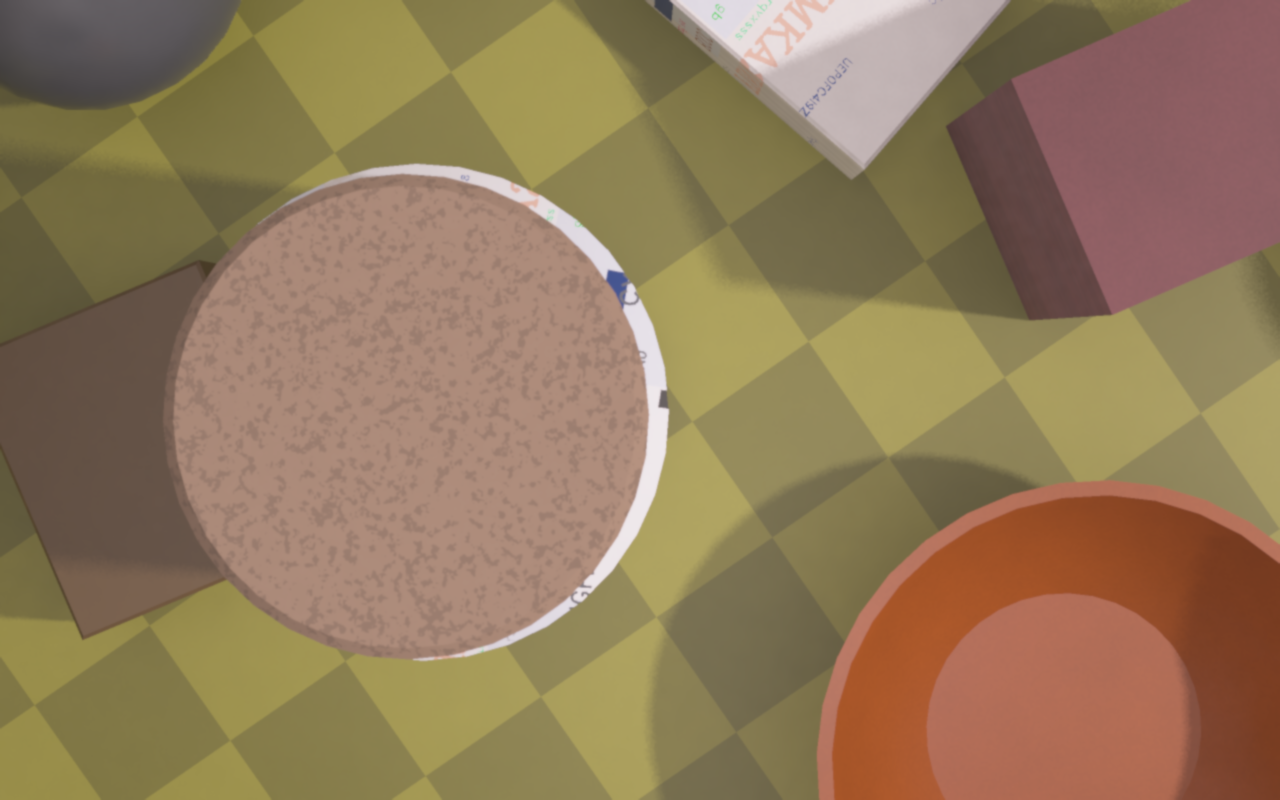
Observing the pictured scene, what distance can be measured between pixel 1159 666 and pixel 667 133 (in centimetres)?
15.7

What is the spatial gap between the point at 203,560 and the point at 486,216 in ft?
0.462

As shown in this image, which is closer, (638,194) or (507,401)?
(507,401)

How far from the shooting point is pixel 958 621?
1.327 ft

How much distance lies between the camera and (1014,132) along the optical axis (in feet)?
1.151

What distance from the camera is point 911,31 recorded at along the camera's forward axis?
38.3cm

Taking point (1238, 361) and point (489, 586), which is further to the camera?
point (1238, 361)

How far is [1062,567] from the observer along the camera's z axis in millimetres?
402

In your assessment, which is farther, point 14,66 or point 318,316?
point 14,66

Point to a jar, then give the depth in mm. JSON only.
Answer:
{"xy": [416, 413], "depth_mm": 279}

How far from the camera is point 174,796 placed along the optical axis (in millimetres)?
413

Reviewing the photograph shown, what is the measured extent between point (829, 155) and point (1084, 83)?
76 millimetres

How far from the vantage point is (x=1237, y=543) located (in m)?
0.379

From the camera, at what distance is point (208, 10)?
36.5cm

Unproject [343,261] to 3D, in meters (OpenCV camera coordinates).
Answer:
(-0.044, -0.020, 0.279)

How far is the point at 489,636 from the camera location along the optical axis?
0.281 meters

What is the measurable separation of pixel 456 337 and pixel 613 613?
0.477 ft

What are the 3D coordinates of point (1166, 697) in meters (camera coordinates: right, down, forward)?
(0.114, 0.064, 0.408)
